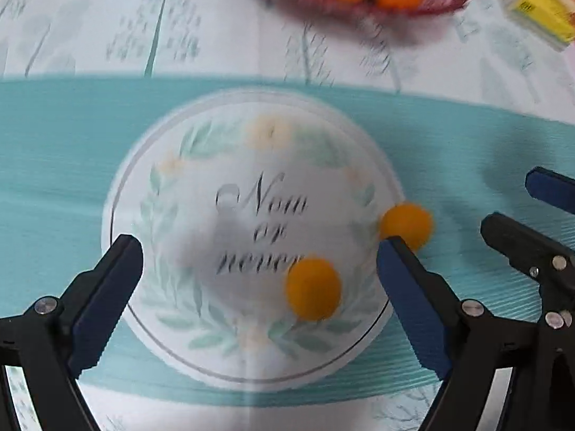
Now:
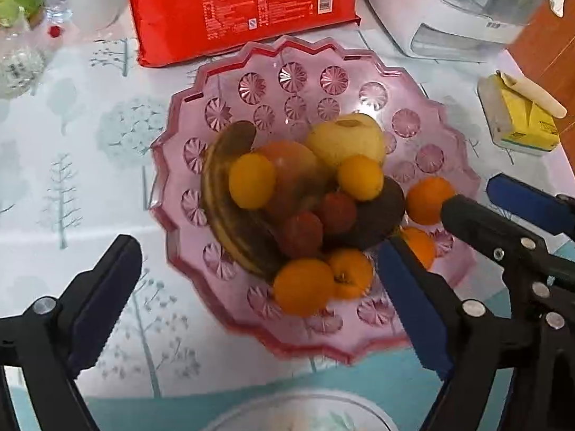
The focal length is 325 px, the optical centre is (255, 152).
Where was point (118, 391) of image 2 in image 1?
[113, 68]
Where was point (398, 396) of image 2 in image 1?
[402, 148]
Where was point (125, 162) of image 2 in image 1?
out of view
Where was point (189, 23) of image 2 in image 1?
out of view
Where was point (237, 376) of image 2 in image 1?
[230, 66]
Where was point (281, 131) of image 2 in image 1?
out of view
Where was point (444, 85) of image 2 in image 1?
out of view
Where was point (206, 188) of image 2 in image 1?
out of view
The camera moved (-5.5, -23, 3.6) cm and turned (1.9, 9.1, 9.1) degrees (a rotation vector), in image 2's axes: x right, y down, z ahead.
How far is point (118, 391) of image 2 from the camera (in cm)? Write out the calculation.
Same point in image 1: (113, 68)
Lens distortion: too large to triangulate
Estimated depth ≈ 19.0 cm
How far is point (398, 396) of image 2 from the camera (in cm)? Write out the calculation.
Same point in image 1: (402, 148)
Lens distortion: too large to triangulate
Estimated depth ≈ 20.9 cm
